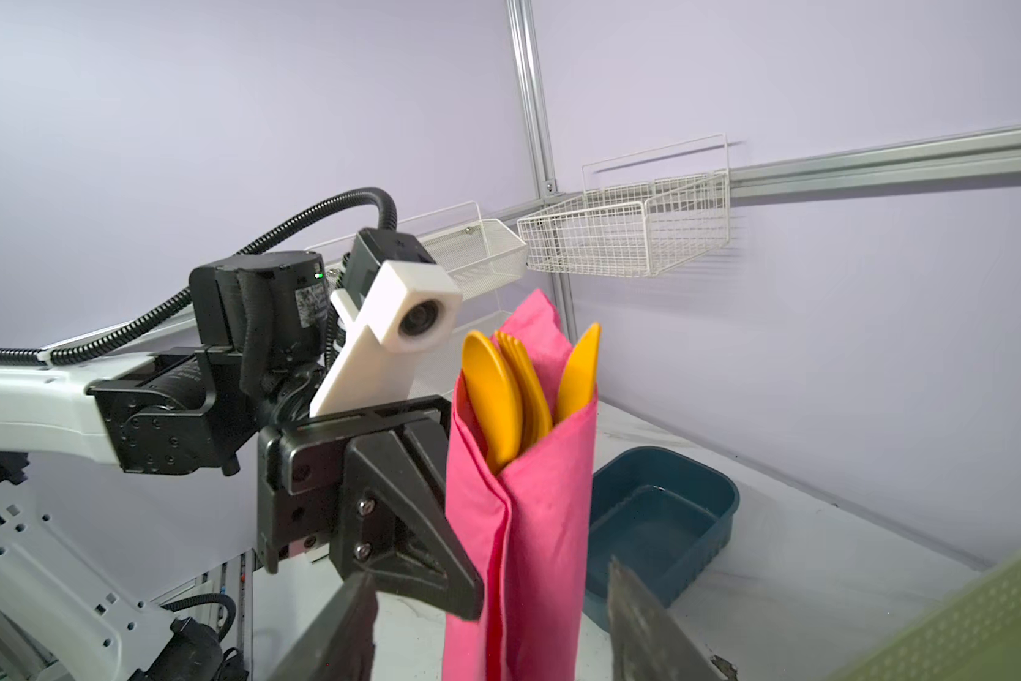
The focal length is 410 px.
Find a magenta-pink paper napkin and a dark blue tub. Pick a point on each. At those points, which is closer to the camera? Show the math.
Magenta-pink paper napkin: at (519, 516), depth ~ 13.6 cm
Dark blue tub: at (661, 501), depth ~ 59.7 cm
Depths: 13.6 < 59.7
Closer to the camera: magenta-pink paper napkin
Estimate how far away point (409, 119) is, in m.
0.702
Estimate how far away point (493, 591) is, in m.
0.143
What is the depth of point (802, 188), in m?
0.456
